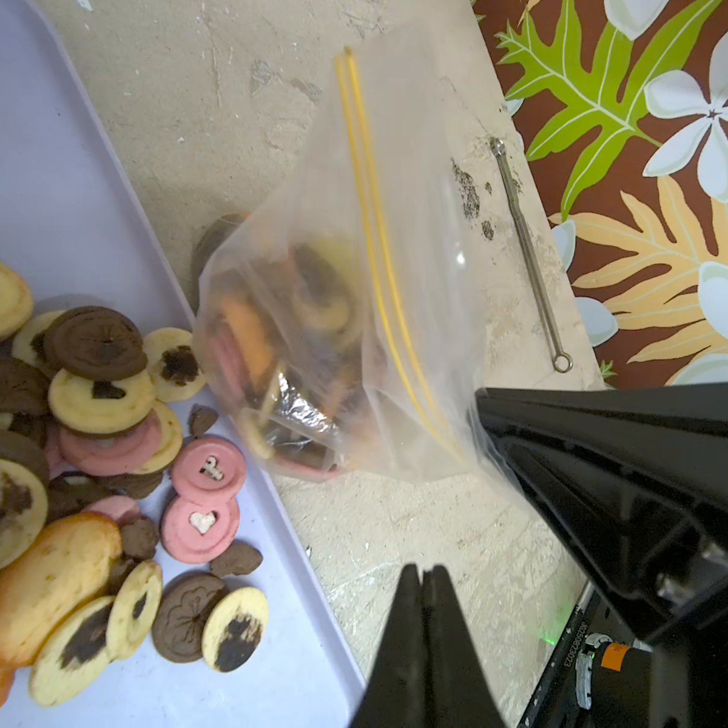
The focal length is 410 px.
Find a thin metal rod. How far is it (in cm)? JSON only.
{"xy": [560, 360], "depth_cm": 44.3}
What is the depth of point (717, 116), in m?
0.419
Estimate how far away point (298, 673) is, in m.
0.198
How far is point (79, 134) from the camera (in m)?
0.180
